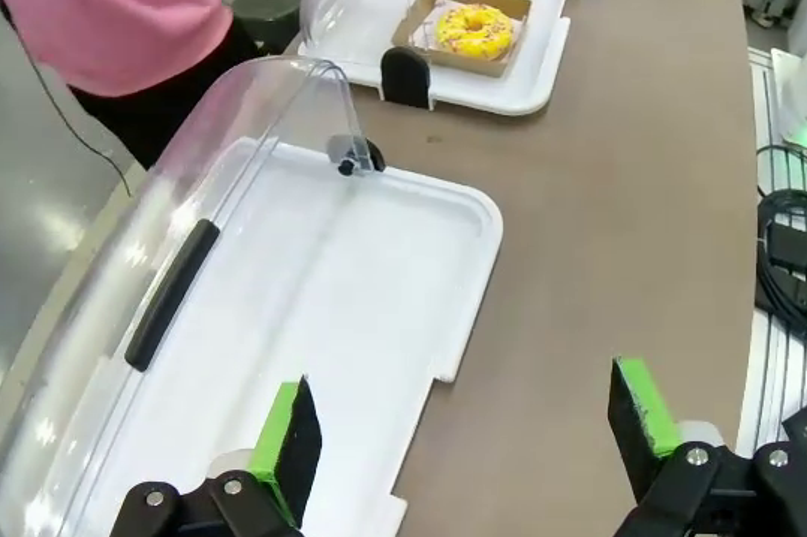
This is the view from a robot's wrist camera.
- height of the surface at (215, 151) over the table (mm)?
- about 185 millimeters
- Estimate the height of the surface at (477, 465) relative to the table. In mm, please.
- about 0 millimeters
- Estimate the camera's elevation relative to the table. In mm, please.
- about 443 millimeters
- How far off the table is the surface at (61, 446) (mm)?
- about 183 millimeters
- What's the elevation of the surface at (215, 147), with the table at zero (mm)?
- about 184 millimeters
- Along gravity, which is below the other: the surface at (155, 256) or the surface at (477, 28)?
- the surface at (477, 28)
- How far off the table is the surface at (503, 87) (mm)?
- about 15 millimeters
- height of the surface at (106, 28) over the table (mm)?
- about 127 millimeters
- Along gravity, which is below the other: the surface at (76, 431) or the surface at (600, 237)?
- the surface at (600, 237)
